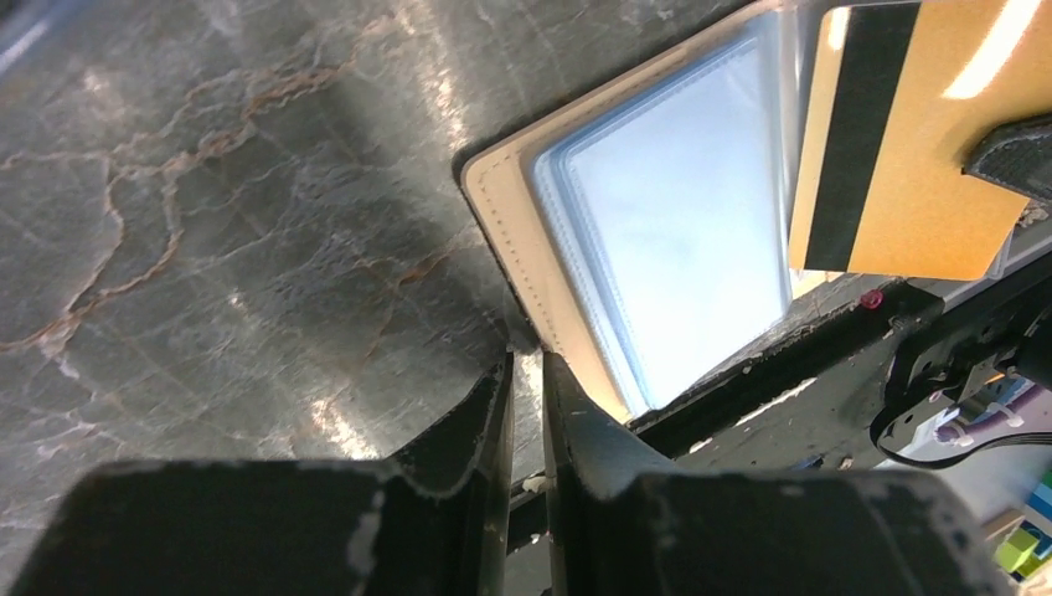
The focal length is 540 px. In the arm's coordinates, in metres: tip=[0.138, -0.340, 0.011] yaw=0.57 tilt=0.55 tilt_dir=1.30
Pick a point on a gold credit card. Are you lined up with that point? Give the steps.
Gold credit card: at (933, 68)
Spot straight below the gripper: (521, 357)
Gap right in the image ~ 0.090 m
Gap up in the image ~ 0.076 m
Image right, in the arm's axes = (cos(yaw), sin(yaw)) = (cos(0.57), sin(0.57)) = (0.842, 0.540)
Image up, in the arm's axes = (-sin(yaw), cos(yaw)) = (-0.540, 0.842)
Move = gap right * image right + gap up * image up = 0.090 * (0.842, 0.540) + 0.076 * (-0.540, 0.842) = (0.035, 0.113) m
Target = tip + move = (0.138, -0.340) + (0.035, 0.113) = (0.173, -0.227) m
Length of the move = sqrt(0.035**2 + 0.113**2) = 0.118 m
Lined up (within 0.02 m)? 0.118 >= 0.02, so no
